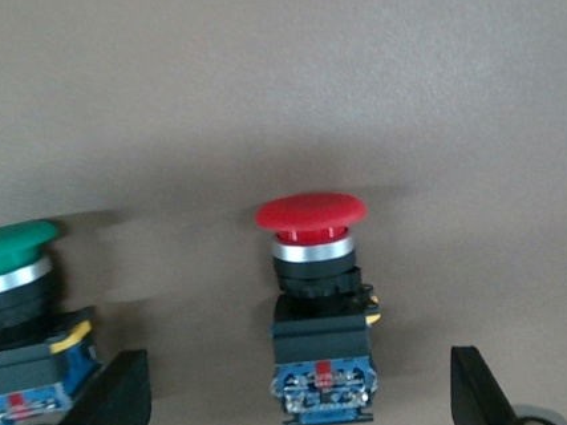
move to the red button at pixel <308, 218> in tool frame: right: 0.2 cm, up: 4.1 cm, forward: 1.9 cm
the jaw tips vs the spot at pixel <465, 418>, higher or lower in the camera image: higher
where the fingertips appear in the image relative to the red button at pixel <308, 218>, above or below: below
